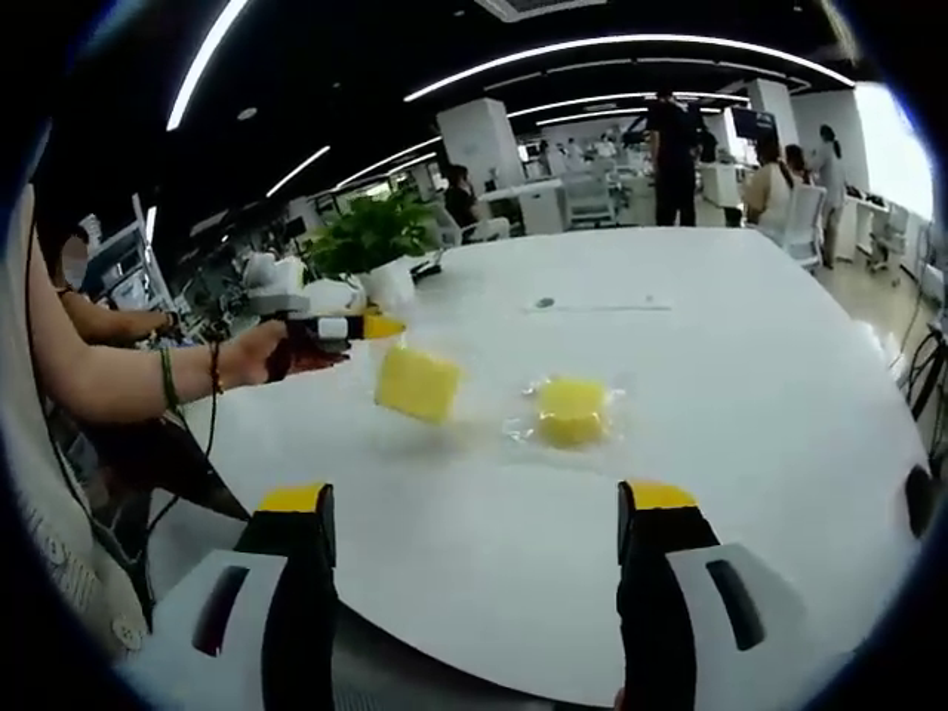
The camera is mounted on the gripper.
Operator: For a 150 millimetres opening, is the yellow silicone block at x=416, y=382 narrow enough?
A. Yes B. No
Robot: A.
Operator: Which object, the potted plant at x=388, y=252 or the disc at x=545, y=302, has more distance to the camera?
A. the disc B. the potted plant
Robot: B.
